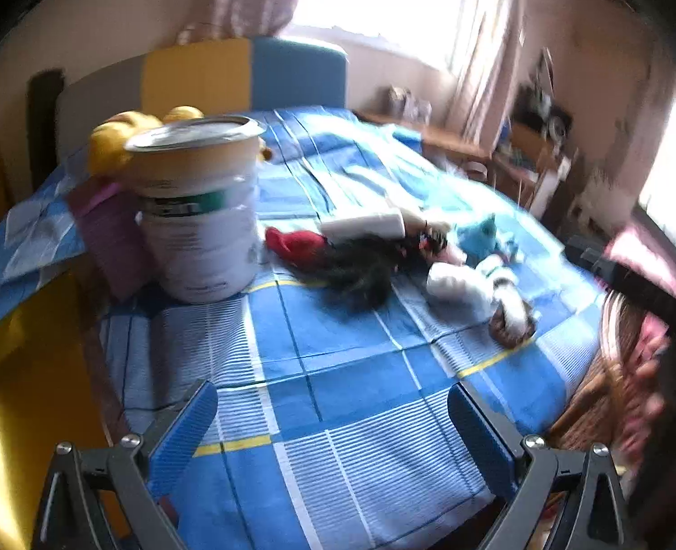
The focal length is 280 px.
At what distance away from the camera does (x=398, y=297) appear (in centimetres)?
31.5

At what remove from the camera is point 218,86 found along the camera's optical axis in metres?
0.700

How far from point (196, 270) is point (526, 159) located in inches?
79.83

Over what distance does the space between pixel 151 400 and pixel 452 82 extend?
1955 mm

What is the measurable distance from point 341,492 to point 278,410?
0.265ft

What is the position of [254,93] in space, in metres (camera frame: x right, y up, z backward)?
(-0.278, 0.634, -0.770)

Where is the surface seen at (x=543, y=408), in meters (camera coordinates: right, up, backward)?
(0.233, -0.142, -0.219)

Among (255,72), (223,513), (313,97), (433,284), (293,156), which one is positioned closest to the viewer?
(223,513)

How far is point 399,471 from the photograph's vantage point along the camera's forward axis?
168mm

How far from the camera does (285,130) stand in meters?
0.655

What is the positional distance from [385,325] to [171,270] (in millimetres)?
222

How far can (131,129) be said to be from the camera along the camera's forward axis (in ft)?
0.644

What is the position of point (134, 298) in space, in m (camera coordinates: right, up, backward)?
(-0.227, -0.021, -0.247)

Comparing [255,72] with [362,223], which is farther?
[255,72]

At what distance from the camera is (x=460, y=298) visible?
0.308m

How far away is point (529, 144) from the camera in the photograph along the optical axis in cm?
157.5

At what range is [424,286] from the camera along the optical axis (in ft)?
1.118

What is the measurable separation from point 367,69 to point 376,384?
4.832ft

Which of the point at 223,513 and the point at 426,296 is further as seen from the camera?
the point at 426,296

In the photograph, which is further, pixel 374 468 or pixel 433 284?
pixel 433 284

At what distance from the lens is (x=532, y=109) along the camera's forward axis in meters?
1.708

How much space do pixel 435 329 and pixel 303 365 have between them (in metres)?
0.150

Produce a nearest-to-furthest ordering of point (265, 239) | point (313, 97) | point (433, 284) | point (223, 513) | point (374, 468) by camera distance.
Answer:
point (223, 513)
point (374, 468)
point (433, 284)
point (265, 239)
point (313, 97)
